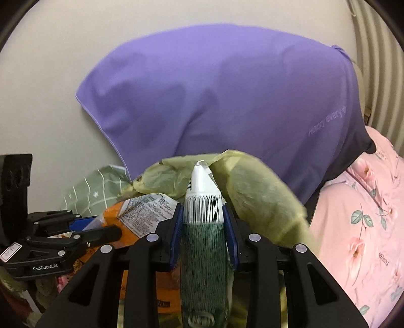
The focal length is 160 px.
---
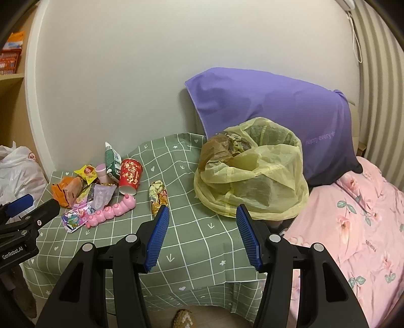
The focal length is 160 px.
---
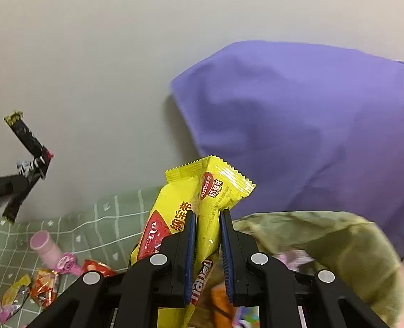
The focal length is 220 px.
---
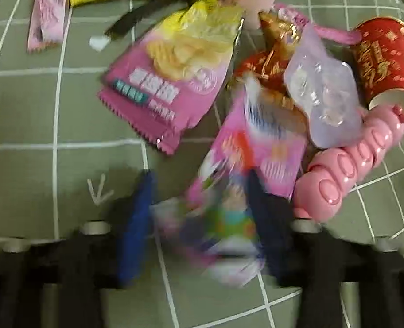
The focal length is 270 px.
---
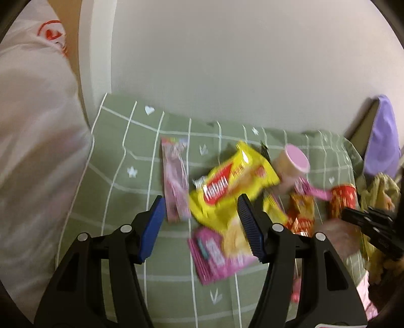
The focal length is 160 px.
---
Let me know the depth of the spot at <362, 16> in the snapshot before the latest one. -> 24.3 cm.
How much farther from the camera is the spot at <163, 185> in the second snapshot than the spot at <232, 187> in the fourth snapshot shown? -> 27.6 cm.
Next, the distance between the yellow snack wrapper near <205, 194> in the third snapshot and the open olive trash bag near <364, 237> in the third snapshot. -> 18.0 cm.
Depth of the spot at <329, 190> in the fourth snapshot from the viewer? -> 13.9 cm.
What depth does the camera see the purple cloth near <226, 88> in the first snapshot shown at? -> 20.3 cm.
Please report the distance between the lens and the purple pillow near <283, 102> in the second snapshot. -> 45.6 cm.
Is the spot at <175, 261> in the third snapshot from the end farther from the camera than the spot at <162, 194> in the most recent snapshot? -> No.
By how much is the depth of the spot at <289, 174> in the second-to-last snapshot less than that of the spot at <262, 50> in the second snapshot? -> 32.4 cm.
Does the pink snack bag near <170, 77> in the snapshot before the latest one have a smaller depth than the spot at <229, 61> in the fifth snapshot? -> Yes.
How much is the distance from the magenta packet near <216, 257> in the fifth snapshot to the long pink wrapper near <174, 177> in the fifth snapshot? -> 10.8 cm.
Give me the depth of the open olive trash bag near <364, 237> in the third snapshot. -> 16.8 cm.
